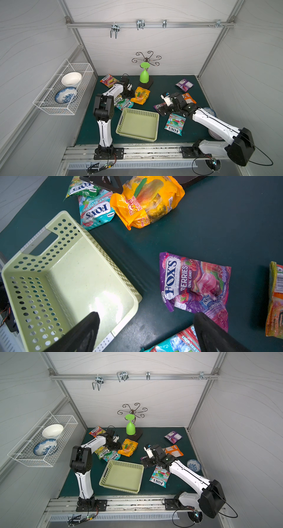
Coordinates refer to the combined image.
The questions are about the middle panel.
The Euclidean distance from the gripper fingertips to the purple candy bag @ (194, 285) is 140 millimeters.
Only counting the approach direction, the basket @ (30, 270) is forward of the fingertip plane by 180 millimeters.
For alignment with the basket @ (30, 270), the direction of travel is left.
